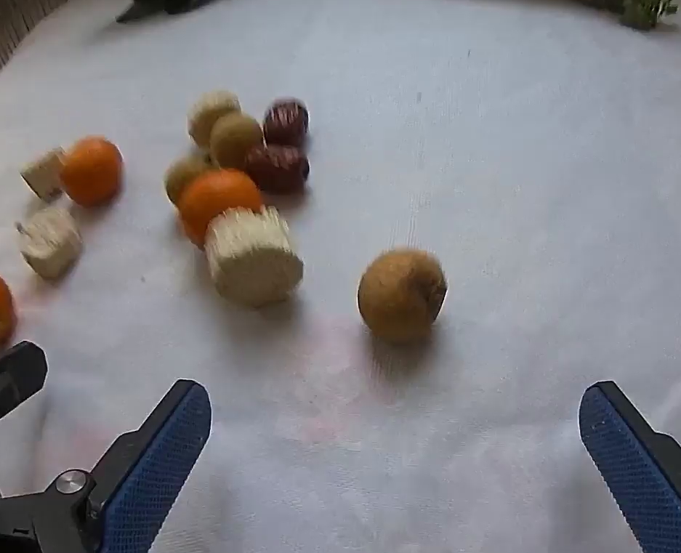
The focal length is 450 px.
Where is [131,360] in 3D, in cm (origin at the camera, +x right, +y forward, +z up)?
(-7.8, 15.1, -3.1)

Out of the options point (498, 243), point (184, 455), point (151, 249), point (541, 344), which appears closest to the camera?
point (184, 455)

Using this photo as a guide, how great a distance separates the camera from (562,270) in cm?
14.9

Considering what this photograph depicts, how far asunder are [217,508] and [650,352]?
150mm

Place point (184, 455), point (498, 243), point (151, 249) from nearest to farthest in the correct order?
point (184, 455) → point (498, 243) → point (151, 249)

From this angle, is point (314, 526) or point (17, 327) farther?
point (17, 327)

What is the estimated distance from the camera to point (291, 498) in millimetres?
120

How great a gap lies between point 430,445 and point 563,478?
0.04 metres

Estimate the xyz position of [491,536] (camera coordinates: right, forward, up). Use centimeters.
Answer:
(4.0, 10.6, -7.4)

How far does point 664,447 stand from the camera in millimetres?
68

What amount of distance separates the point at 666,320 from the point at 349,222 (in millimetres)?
127

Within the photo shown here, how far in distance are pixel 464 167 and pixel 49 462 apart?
20.5cm

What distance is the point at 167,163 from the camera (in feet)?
0.68

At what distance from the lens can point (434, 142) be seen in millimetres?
192

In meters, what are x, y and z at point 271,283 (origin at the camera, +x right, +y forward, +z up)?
(-0.023, 0.147, -0.002)

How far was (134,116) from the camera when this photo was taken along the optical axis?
0.24m

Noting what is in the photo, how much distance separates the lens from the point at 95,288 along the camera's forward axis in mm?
171

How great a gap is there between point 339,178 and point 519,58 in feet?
0.46

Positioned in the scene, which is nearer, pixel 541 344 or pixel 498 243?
pixel 541 344

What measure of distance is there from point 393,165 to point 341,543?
14.7 cm

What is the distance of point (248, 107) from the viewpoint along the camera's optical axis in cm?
22.5

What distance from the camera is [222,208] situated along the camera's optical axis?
15.2 centimetres
